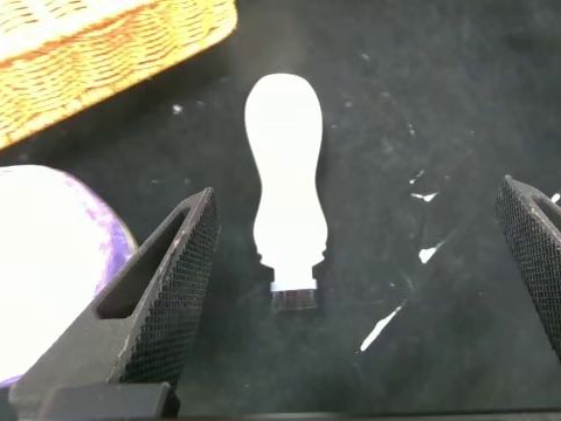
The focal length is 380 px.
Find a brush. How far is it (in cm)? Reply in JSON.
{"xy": [285, 176], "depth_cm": 23.1}
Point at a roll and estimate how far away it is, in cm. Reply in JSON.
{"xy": [30, 269], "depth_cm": 10.6}
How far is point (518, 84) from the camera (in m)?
0.35
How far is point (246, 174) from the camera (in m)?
0.25
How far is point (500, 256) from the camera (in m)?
0.29
